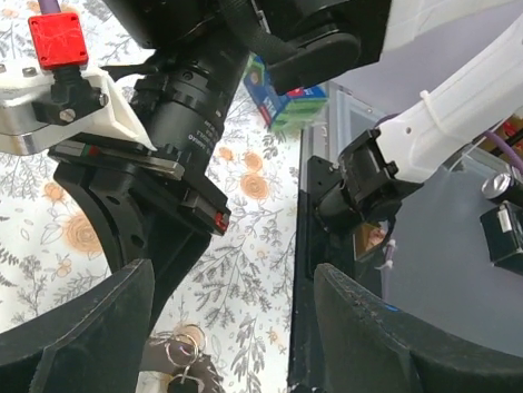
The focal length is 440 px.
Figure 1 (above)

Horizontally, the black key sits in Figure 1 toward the left.
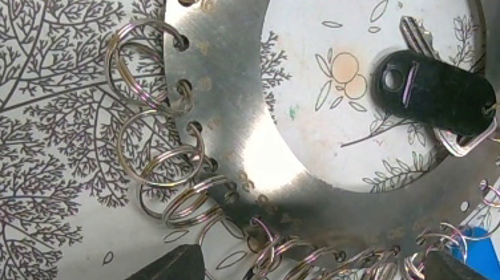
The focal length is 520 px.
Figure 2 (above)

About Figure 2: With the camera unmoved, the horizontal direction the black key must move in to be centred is left.
